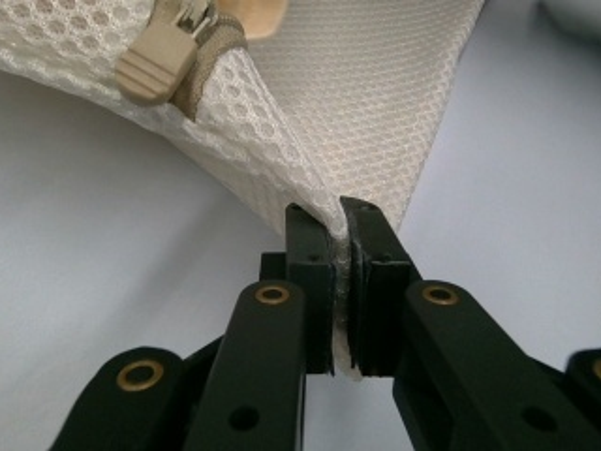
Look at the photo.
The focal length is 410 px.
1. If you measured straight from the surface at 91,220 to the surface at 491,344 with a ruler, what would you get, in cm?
10.4 cm
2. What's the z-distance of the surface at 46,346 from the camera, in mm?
99 mm
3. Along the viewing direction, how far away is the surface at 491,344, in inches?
2.4 in
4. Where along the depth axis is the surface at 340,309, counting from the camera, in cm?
9.1 cm
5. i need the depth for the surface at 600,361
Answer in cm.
6.1 cm
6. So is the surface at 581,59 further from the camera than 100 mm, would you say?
yep
